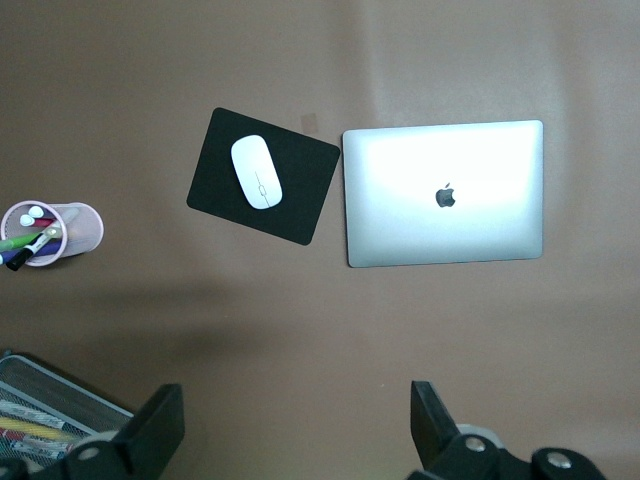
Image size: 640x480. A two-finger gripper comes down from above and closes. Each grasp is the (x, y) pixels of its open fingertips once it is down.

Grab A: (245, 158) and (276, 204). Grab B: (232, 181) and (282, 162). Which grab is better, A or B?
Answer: B

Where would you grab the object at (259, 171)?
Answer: [[235, 181], [280, 165]]

